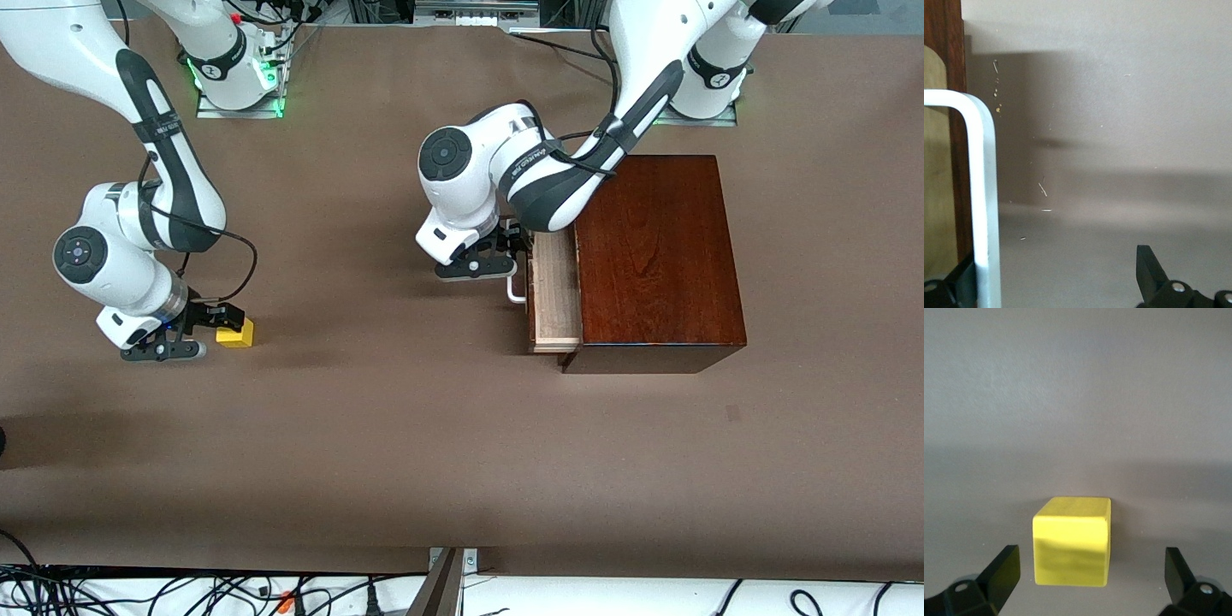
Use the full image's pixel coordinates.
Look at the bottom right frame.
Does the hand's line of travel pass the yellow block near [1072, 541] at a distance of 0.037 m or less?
Yes.
